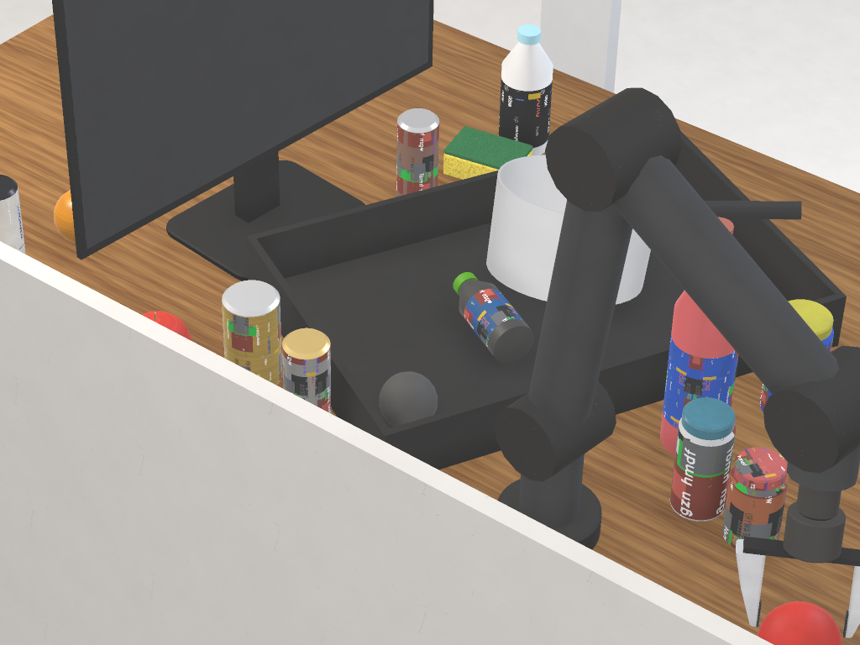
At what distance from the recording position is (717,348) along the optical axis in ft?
8.020

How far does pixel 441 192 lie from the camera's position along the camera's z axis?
9.258 ft

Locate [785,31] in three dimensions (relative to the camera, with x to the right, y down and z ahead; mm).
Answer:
(763, -625, 4849)

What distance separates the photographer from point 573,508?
240.0 centimetres

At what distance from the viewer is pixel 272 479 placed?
2039 mm

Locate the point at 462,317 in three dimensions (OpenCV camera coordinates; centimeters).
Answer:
(3.9, -0.7, 273.7)

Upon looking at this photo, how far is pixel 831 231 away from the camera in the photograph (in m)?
2.894

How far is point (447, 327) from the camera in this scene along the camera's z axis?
8.927 feet

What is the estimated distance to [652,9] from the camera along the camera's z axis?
16.106 ft

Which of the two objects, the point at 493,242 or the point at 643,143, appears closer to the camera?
the point at 643,143

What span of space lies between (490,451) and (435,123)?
19.33 inches

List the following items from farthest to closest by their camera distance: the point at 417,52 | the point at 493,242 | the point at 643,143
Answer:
the point at 417,52 → the point at 493,242 → the point at 643,143

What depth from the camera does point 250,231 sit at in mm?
2853

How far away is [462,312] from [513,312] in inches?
2.79

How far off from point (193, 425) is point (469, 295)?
0.686 meters

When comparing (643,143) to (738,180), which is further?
(738,180)

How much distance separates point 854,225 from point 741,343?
0.862 metres
